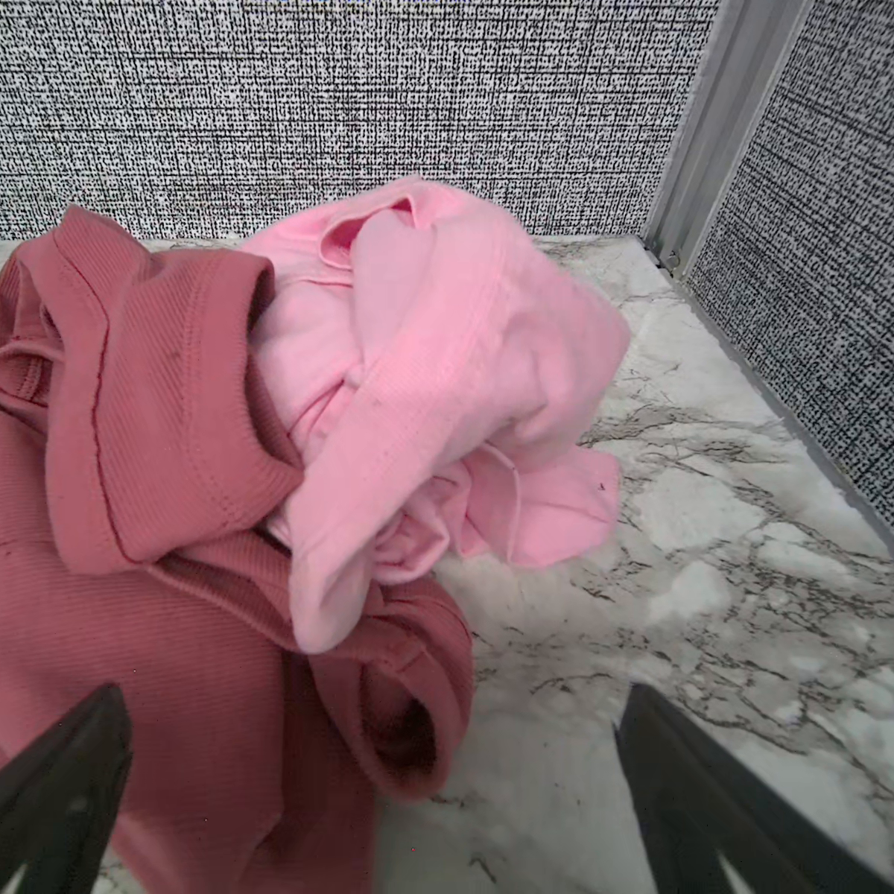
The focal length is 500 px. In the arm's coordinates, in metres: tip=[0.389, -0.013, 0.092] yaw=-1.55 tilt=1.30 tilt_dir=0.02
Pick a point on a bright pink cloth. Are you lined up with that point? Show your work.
Bright pink cloth: at (440, 355)
Going straight down, the gripper lands at: (372, 816)
Gap right in the image ≈ 0.015 m
Gap up in the image ≈ 0.061 m
Image right, in the arm's axes = (cos(yaw), sin(yaw)) = (cos(-1.55), sin(-1.55)) = (0.021, -1.000)
Image up, in the arm's axes = (-sin(yaw), cos(yaw)) = (1.000, 0.021)
Move = gap right · image right + gap up · image up = 0.015 · (0.021, -1.000) + 0.061 · (1.000, 0.021) = (0.061, -0.014) m
Goal = tip + move = (0.389, -0.013) + (0.061, -0.014) = (0.450, -0.027) m
Length of the move = √(0.061² + (-0.014)²) = 0.063 m
Lined up (within 0.02 m)? 0.063 ≥ 0.02, so no
